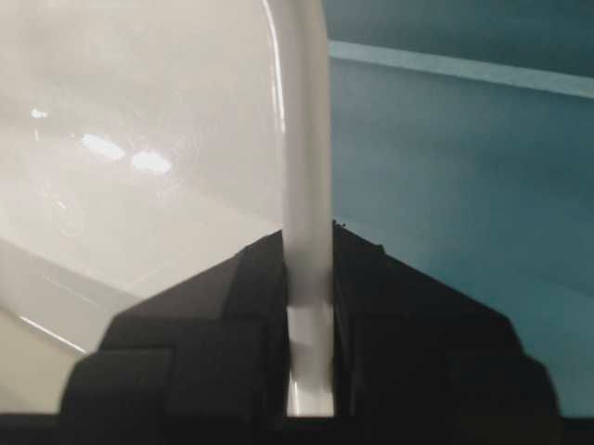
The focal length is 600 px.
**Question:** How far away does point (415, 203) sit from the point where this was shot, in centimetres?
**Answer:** 46.2

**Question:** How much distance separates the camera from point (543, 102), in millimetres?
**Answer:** 371

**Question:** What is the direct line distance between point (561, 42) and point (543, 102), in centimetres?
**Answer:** 3.8

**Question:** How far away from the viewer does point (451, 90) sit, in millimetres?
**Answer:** 402

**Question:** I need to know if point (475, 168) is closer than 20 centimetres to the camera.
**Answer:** No

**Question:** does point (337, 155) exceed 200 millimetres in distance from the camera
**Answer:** Yes

